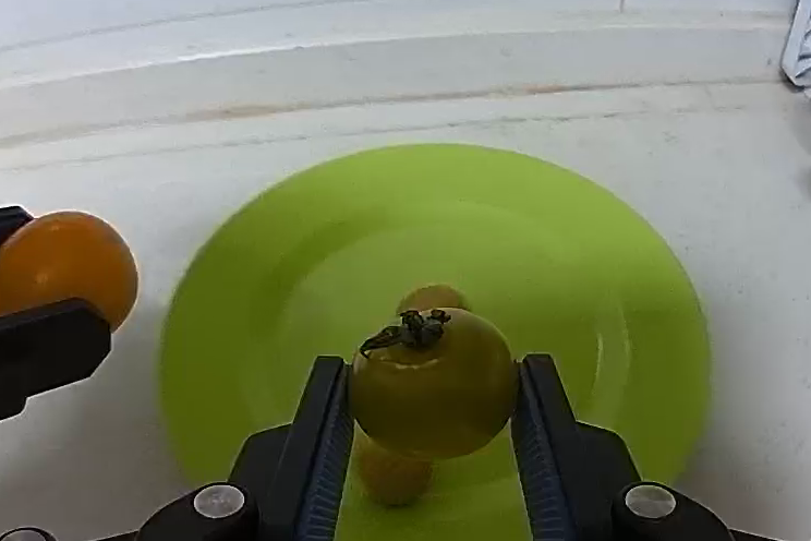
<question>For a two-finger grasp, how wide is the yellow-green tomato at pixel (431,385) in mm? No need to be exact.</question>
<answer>Roughly 28 mm.</answer>
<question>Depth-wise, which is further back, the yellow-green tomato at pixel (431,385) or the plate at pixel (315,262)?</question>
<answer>The plate.</answer>
